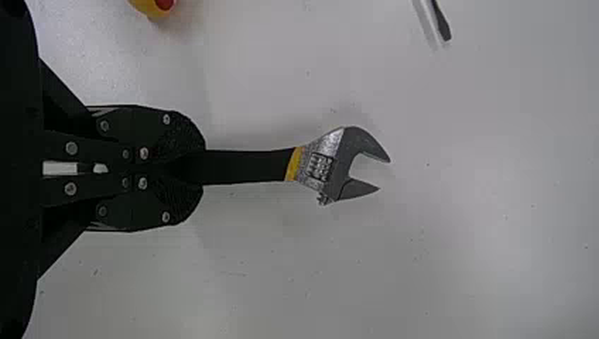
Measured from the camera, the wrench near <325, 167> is 20 cm away.
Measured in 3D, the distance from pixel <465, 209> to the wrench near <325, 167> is 14 cm.
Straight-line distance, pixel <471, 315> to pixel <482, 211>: 9 cm.
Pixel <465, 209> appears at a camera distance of 25 cm.
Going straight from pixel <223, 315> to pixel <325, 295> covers 8 cm.
